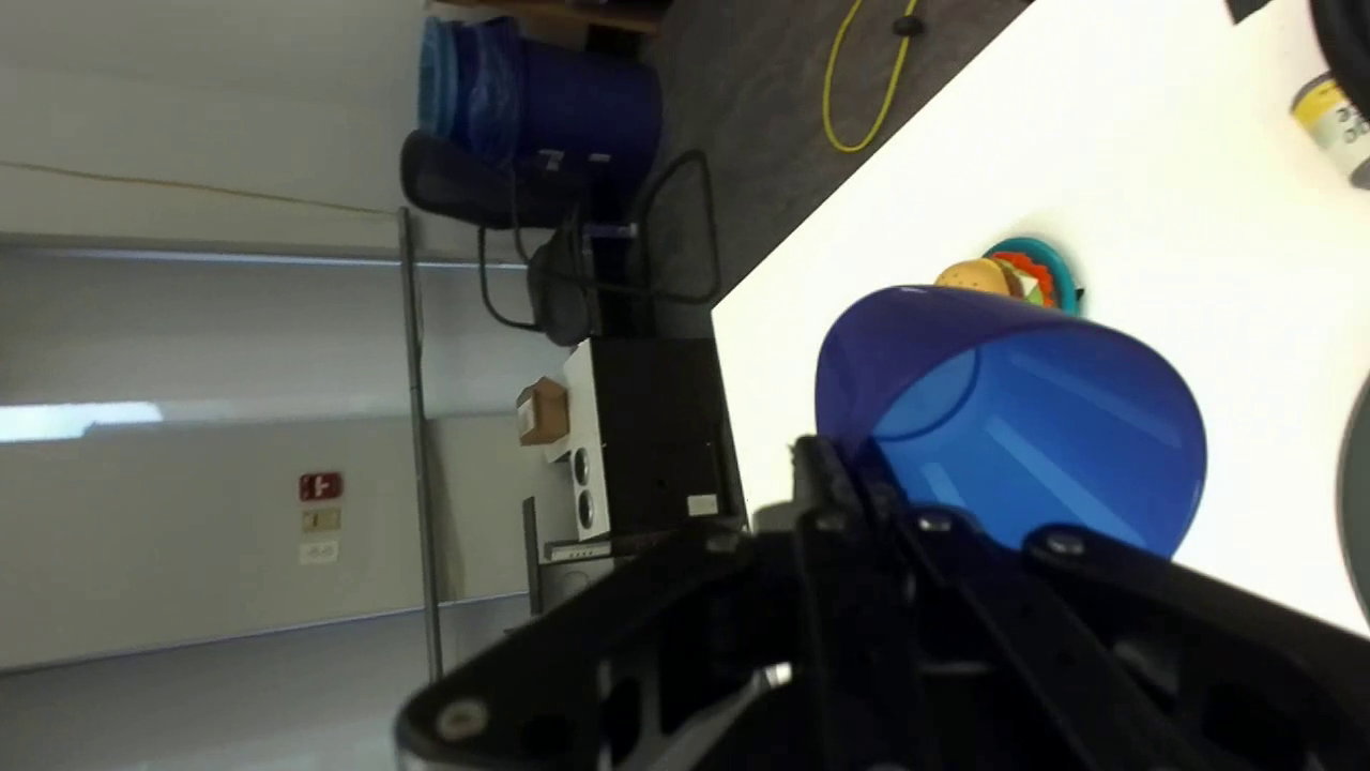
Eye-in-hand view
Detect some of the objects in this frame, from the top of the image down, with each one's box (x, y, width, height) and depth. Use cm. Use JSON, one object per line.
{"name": "blue trash bin", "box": [418, 17, 245, 180], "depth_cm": 248.5}
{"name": "black chair", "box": [400, 132, 321, 214], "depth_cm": 273.9}
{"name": "teal plate", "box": [984, 237, 97, 79], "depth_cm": 51.0}
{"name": "toy burger", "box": [934, 238, 148, 77], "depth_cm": 50.3}
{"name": "cardboard box", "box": [516, 377, 53, 68], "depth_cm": 255.1}
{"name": "red fire alarm", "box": [299, 472, 45, 29], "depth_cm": 257.2}

